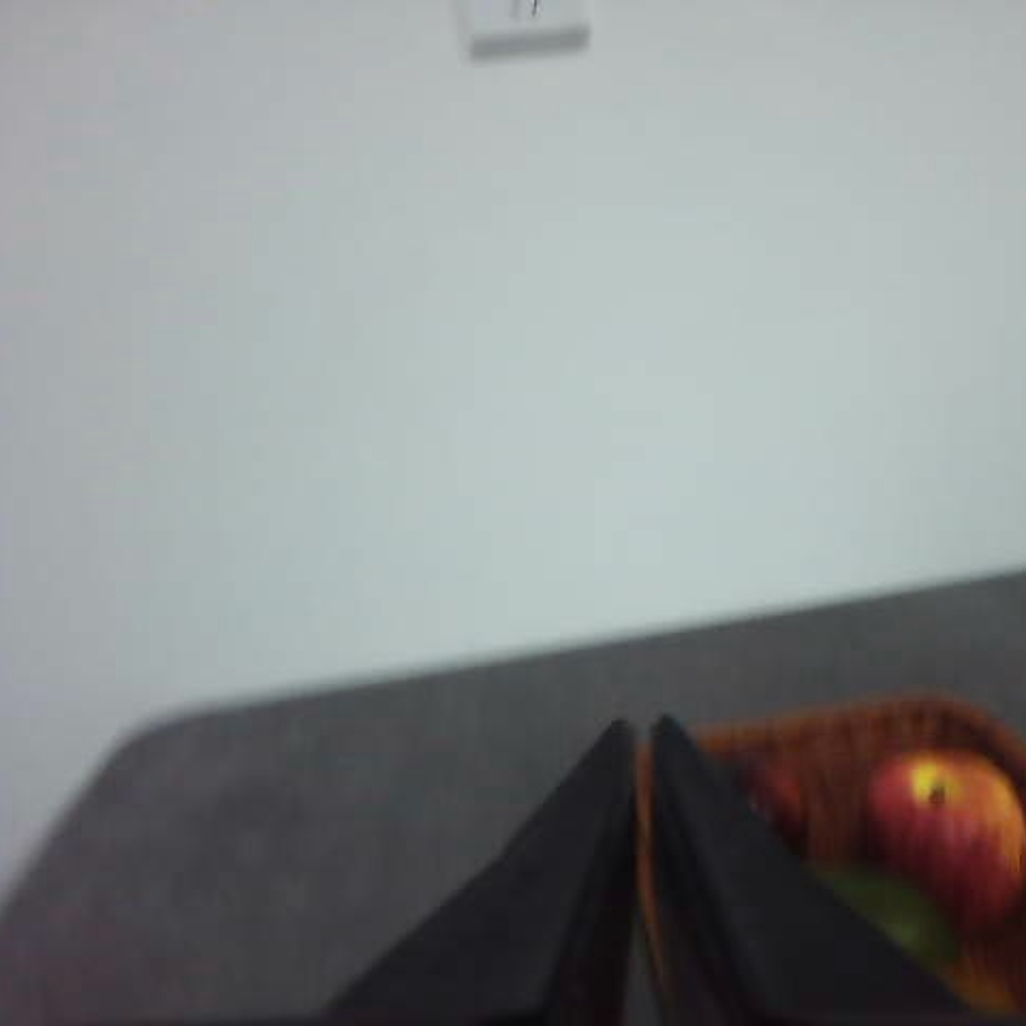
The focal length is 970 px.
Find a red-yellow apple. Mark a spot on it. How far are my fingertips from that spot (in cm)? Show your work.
Where the fingertips would meet: pixel (652, 747), depth ~ 12.3 cm
Red-yellow apple: pixel (943, 813), depth ~ 40.5 cm
Forward = object depth - fingertip depth = 40.5 - 12.3 = 28.2 cm
Right of the fingertips ~ 12.3 cm
Down from the fingertips ~ 9.5 cm
Distance = sqrt(forward**2 + right**2 + down**2) = sqrt(28.2**2 + 12.3**2 + 9.5**2) = 32.2 cm
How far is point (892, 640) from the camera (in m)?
0.745
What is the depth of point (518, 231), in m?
0.695
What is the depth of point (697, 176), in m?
0.710
